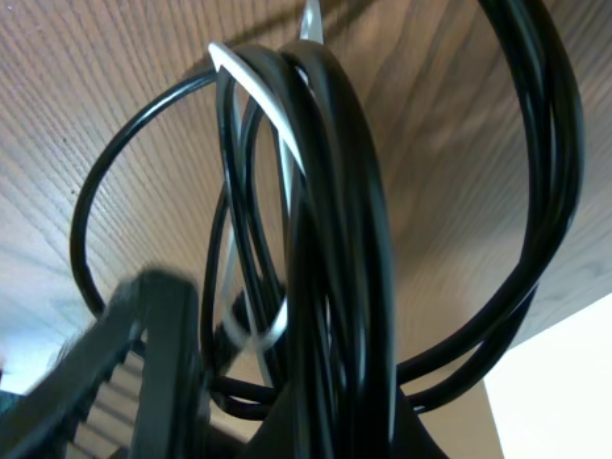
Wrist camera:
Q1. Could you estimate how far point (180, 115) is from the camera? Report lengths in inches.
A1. 7.2 in.

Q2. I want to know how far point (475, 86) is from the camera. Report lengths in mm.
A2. 177 mm.

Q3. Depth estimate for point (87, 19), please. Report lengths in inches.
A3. 5.7 in.

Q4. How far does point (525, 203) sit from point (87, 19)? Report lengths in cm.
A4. 25.5 cm.

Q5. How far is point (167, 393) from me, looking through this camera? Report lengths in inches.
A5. 3.8 in.

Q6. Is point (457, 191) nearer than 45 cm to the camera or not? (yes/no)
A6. Yes.

